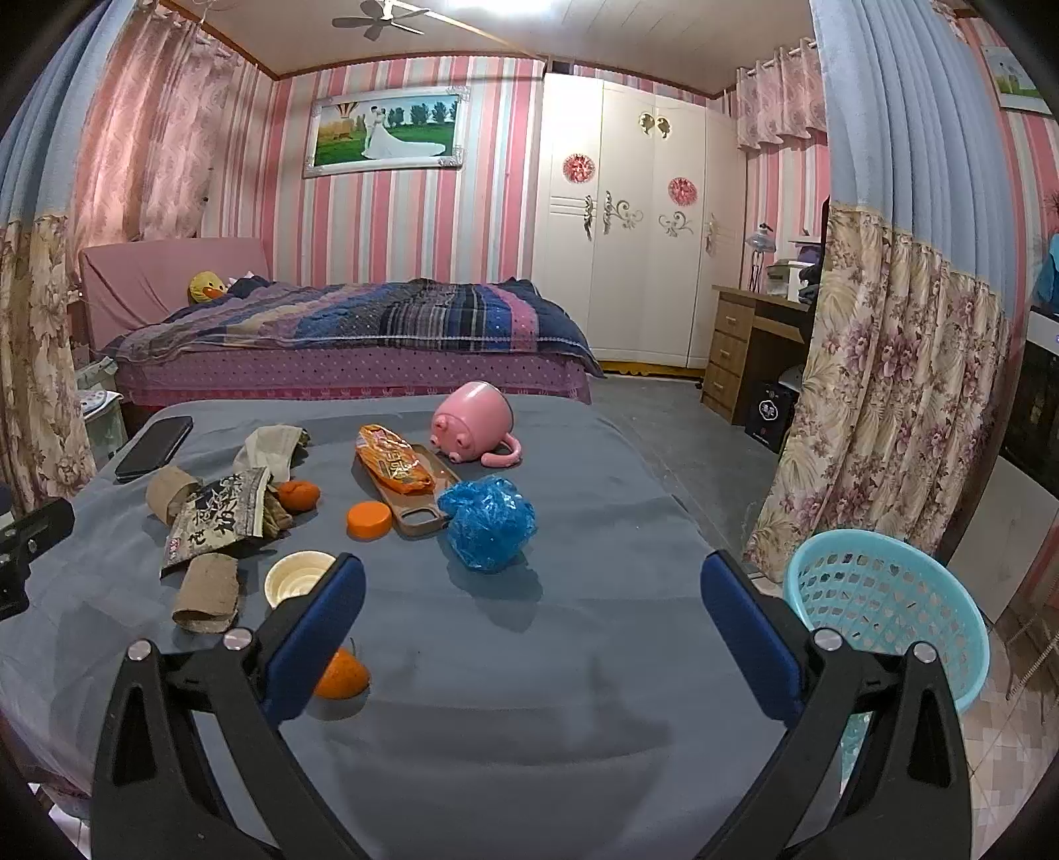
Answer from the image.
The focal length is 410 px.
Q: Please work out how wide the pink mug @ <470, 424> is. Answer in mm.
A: 92 mm.
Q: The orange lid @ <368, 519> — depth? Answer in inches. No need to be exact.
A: 12 in.
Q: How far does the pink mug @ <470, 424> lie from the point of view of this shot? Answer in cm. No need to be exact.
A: 42 cm.
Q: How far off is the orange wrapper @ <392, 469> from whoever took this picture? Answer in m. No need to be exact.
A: 0.39 m.
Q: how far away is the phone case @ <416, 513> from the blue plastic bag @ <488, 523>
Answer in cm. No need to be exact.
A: 10 cm.
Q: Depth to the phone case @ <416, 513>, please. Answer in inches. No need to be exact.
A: 14 in.
